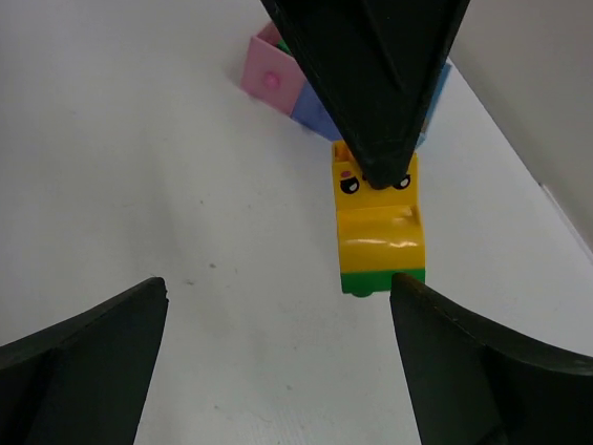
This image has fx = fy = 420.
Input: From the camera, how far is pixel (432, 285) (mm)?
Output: 454
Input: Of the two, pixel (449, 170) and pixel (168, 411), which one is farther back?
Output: pixel (449, 170)
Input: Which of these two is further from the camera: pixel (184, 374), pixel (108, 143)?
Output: pixel (108, 143)
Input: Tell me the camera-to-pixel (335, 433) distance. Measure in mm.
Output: 346
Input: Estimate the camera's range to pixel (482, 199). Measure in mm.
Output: 549
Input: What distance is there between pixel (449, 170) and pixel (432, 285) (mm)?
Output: 183
